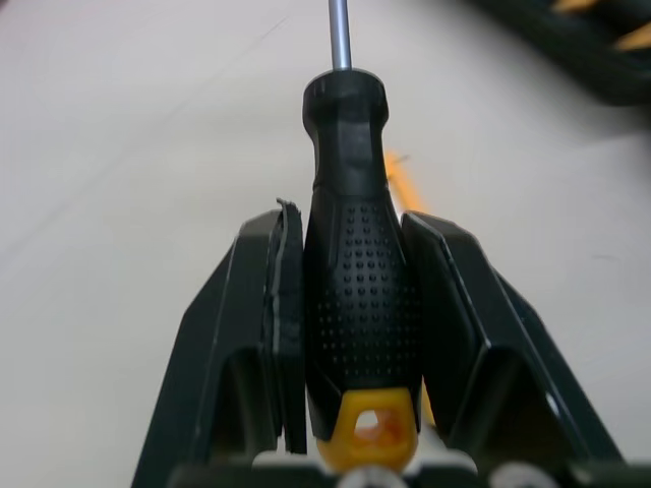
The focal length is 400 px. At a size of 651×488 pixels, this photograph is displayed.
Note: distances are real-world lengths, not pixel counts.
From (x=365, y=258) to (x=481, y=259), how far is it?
0.065 feet

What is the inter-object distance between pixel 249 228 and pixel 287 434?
0.035 metres

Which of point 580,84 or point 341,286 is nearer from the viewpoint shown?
point 341,286

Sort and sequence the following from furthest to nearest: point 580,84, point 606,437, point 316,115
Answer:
point 580,84
point 316,115
point 606,437

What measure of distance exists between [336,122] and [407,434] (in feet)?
0.205

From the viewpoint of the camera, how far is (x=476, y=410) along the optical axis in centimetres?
6.1

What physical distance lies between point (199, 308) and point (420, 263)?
0.127 ft

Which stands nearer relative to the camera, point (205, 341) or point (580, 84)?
point (205, 341)

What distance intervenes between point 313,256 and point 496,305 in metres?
0.033

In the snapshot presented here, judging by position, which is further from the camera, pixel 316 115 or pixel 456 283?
pixel 316 115

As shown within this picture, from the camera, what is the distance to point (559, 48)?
0.659 feet

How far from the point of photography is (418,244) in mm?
74

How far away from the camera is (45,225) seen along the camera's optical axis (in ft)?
0.810

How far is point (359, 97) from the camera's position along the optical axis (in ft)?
0.289

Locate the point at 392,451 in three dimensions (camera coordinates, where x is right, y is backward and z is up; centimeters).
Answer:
(1.1, -6.6, -3.5)

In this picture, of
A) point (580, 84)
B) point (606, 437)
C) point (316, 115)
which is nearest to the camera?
point (606, 437)

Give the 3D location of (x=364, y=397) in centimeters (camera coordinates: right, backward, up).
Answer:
(0.7, -6.7, -2.6)

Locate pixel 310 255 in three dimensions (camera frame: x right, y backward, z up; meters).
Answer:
(-0.003, -0.077, -0.002)

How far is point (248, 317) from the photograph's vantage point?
0.189 feet

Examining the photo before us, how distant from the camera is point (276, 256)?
0.217ft

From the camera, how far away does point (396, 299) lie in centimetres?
7.1

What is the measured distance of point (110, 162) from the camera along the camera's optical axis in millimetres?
255
